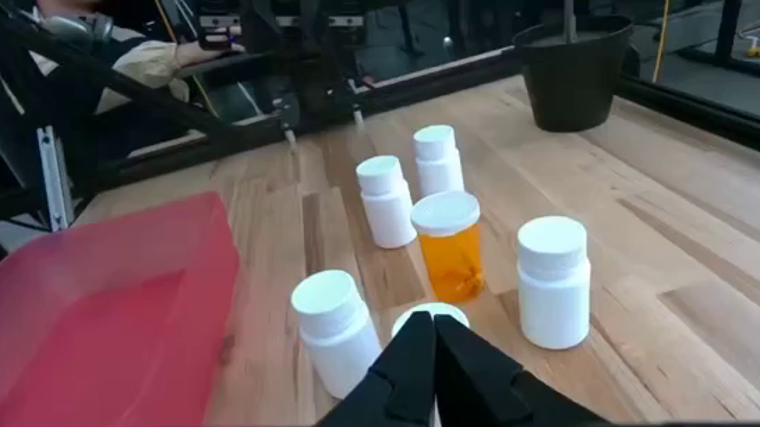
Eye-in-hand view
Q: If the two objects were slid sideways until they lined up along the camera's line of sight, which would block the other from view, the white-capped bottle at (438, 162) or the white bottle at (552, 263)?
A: The white bottle
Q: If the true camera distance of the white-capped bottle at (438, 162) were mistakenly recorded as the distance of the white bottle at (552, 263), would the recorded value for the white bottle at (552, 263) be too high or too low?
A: Too high
